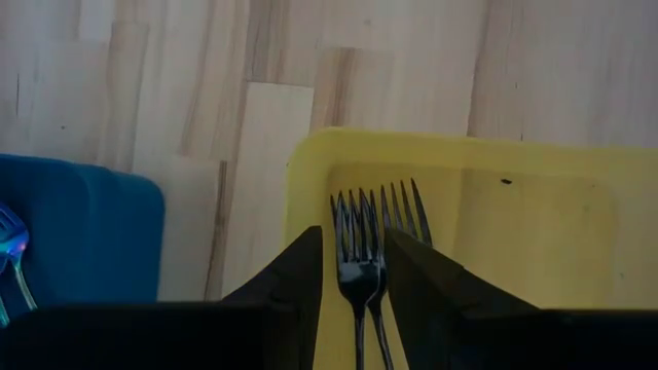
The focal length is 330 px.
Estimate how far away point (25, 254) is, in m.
0.22
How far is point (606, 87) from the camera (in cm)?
18.7
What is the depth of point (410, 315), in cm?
8.2
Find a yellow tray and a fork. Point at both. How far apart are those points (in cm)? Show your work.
Yellow tray: pixel (551, 234), depth: about 19.0 cm
Fork: pixel (357, 256), depth: about 19.1 cm
Offset across the image: about 11.3 cm
Depth offset = 19.1 - 19.0 = 0.1 cm
Distance = sqrt(offset across the image^2 + depth offset^2) = sqrt(11.3^2 + 0.1^2) = 11.3 cm
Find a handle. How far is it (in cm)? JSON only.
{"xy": [26, 292], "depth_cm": 22.0}
